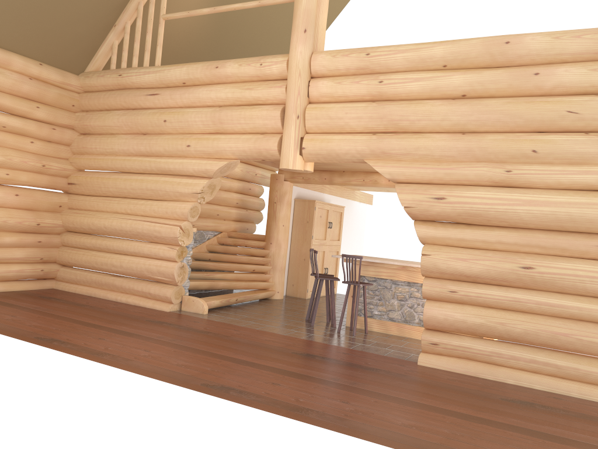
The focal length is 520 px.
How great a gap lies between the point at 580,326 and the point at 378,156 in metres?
3.41

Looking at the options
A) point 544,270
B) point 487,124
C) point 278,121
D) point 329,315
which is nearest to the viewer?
point 544,270

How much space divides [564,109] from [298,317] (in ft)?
18.8

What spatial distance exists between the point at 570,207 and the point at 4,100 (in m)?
9.28

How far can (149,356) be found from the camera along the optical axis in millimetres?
6153

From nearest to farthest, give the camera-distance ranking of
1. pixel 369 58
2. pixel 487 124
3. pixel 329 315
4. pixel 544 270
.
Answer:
pixel 544 270 → pixel 487 124 → pixel 369 58 → pixel 329 315

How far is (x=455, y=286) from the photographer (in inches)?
272

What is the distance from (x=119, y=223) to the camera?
9750mm

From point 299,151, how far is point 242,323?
3.04m

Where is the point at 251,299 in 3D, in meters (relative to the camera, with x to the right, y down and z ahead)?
(-1.00, 1.58, 11.02)

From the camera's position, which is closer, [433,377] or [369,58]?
[433,377]

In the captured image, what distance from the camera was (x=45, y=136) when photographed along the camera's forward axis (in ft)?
32.9

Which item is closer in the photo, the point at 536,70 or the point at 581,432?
the point at 581,432

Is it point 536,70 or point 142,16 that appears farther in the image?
point 142,16

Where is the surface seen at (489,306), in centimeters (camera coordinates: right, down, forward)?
(248, 106, 674)

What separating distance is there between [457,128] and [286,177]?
18.2 feet

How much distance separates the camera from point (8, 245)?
968cm

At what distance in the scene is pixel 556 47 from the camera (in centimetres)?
652

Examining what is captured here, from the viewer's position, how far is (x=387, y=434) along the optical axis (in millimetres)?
4405

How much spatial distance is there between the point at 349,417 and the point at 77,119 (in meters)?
8.60

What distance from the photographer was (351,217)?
1623 cm

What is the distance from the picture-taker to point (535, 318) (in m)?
6.45

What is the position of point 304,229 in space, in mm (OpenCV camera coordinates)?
(136, 122, 12694)
